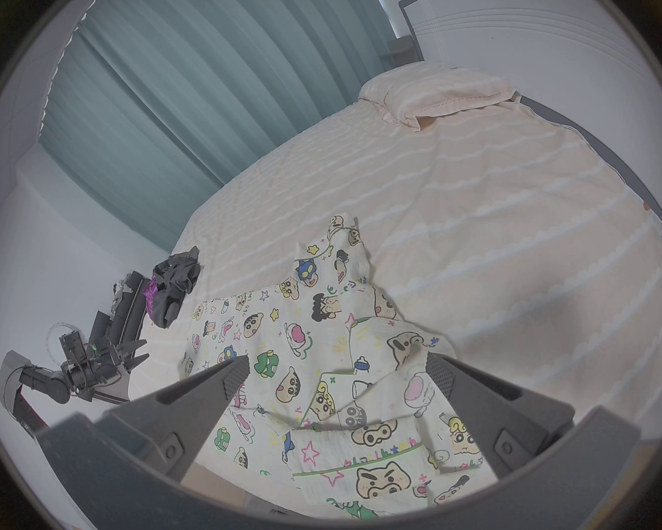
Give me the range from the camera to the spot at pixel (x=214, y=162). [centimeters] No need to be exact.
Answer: ~131 centimeters.
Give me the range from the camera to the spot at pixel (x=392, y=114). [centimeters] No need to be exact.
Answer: ~47 centimeters.
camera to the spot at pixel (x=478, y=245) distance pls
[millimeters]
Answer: ~214 millimeters.
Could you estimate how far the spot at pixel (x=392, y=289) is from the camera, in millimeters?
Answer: ~249 millimeters.
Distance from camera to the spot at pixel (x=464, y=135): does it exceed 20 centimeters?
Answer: Yep.
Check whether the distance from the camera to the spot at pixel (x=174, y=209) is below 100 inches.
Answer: Yep.
